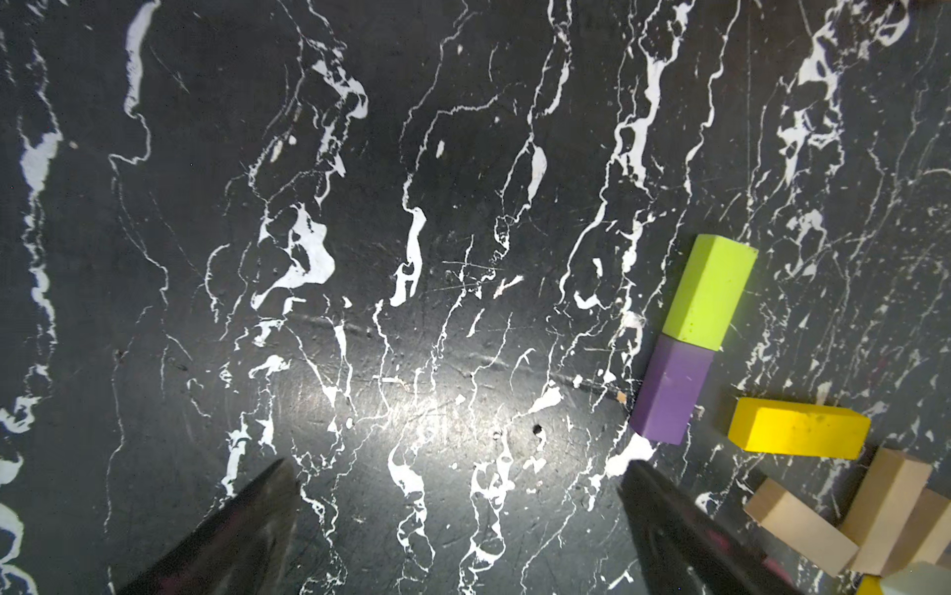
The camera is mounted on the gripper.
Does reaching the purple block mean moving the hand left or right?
Right.
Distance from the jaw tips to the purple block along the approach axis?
9.3 centimeters.
